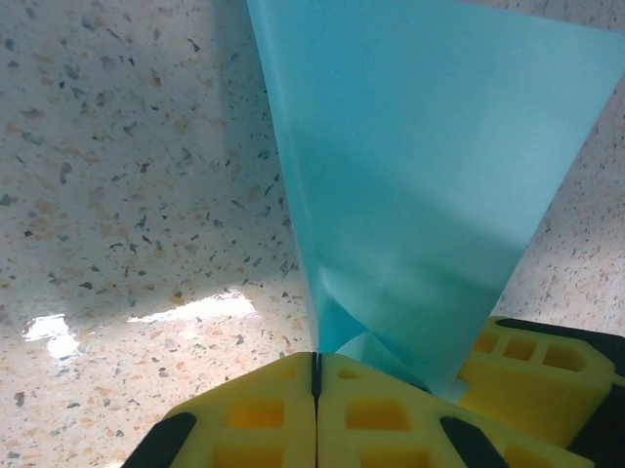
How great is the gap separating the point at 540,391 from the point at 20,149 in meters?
0.147

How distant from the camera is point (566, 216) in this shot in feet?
0.558

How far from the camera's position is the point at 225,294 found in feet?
0.375

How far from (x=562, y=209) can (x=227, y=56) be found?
154mm

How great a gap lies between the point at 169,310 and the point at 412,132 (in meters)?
0.082

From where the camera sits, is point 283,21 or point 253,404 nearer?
point 253,404

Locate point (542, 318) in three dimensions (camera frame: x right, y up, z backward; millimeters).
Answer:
(114, -42, -186)

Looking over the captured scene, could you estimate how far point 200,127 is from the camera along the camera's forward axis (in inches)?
3.85

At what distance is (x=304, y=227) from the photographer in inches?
4.60

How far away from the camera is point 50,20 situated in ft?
0.261

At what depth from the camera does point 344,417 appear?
2.46 inches

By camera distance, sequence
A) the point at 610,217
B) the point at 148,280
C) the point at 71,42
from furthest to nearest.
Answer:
the point at 610,217 > the point at 148,280 > the point at 71,42

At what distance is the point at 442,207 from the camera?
0.324 feet

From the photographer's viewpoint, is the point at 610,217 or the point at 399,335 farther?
the point at 610,217

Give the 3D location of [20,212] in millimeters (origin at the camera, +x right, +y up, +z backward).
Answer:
(-68, 5, -87)

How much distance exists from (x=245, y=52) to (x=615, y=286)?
0.742 ft

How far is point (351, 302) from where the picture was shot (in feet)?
0.409
